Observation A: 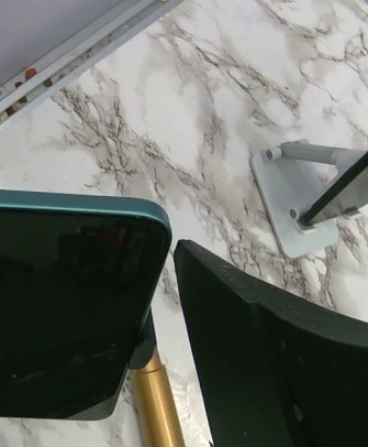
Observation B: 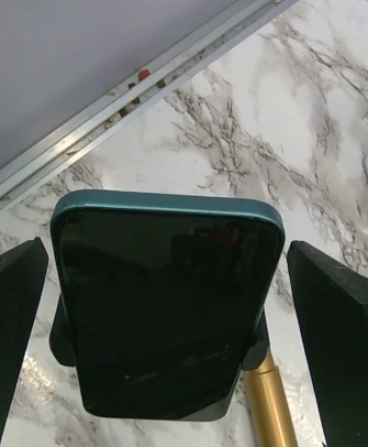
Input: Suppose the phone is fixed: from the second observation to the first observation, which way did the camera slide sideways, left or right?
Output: right
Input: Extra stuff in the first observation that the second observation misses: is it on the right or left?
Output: right
